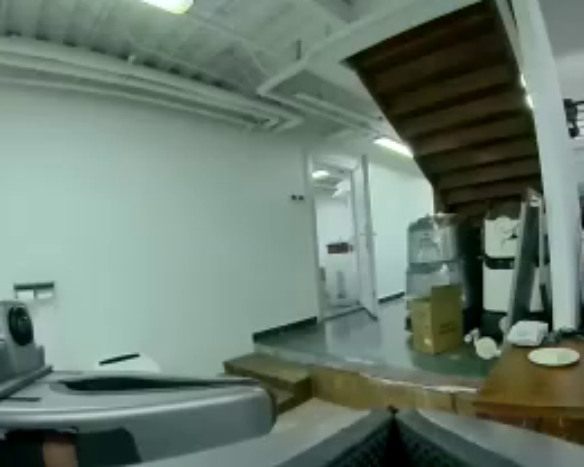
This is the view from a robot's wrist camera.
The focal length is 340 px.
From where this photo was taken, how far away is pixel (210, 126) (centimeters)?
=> 437
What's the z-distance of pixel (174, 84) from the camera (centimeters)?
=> 359
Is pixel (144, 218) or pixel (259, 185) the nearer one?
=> pixel (144, 218)
